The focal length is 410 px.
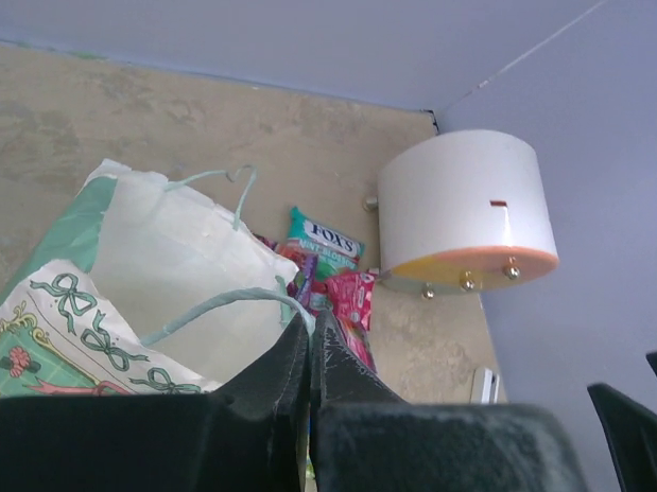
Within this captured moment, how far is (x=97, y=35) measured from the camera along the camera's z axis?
0.508 m

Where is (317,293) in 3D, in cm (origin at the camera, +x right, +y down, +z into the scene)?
(-1.4, 6.5, 57.1)

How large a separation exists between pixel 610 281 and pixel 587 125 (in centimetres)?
26.4

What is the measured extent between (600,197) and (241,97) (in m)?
0.603

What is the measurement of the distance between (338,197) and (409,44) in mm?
272

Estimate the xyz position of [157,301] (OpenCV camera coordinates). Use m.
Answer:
(-0.081, 0.026, 0.197)

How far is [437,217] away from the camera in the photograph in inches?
20.40

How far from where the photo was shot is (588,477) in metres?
0.708

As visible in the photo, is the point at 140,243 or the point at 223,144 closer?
the point at 140,243

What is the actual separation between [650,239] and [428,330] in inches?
14.57

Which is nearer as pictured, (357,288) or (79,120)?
(79,120)

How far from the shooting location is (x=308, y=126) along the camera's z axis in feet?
2.256

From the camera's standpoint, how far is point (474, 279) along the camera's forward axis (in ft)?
1.938

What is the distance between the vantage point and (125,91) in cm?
53.7

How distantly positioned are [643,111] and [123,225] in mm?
740

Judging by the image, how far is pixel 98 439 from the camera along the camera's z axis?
0.031 meters

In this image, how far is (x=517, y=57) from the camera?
767 millimetres

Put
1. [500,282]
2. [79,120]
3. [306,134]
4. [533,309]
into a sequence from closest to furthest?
[79,120] < [500,282] < [306,134] < [533,309]

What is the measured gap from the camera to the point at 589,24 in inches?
26.43

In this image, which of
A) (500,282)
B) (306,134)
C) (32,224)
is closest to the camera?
(32,224)

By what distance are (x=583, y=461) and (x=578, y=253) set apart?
14.63 inches

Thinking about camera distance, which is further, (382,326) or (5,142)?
(382,326)

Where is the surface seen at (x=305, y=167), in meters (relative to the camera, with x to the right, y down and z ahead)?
(-0.037, -0.126, 0.663)
